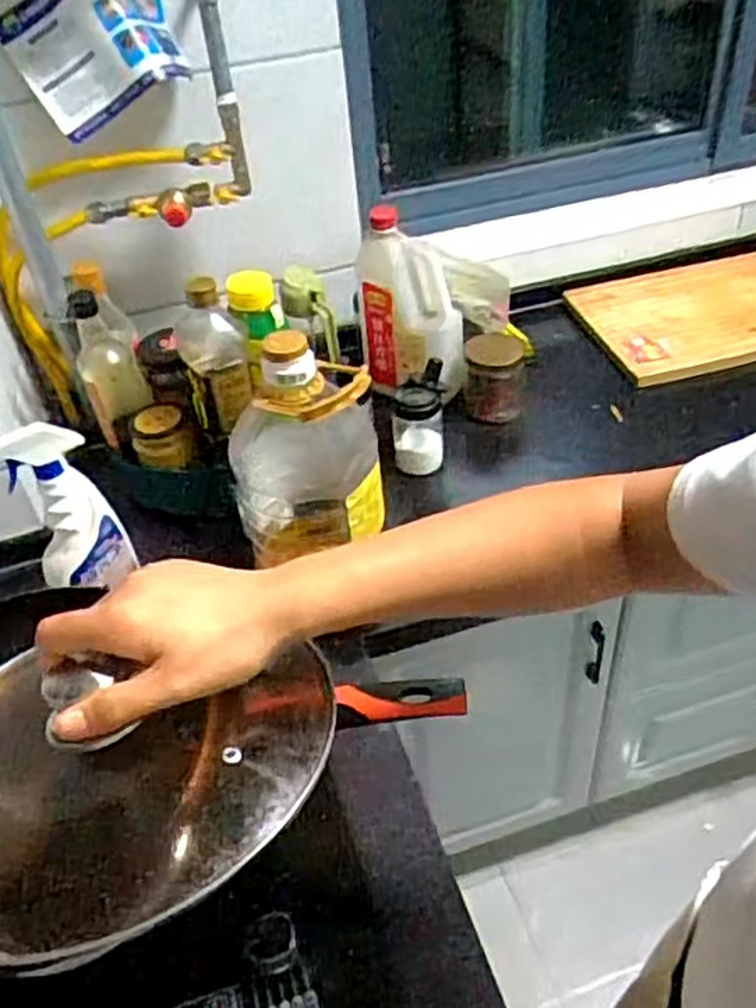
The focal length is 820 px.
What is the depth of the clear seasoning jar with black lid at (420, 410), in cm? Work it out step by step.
Edges: (427, 361), (428, 476)
Real span ≈ 15.1 cm
Span in pixels = √((428 - 427)² + (476 - 361)²) = 115 px
Depth = focal length × real span / span in pixels = 820 × 15.1 / 115 = 107.7 cm
